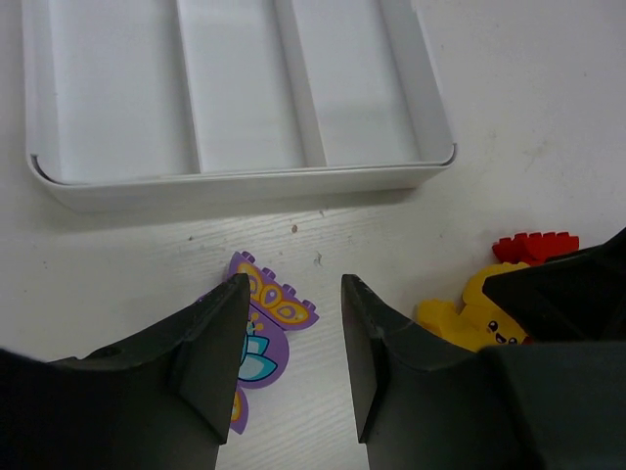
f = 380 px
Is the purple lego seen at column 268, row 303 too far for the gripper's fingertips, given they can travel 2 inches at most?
Yes.

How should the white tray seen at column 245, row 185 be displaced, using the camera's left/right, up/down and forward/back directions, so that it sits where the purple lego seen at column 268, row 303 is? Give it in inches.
Right by 0.6 inches, down by 2.7 inches and back by 0.5 inches.

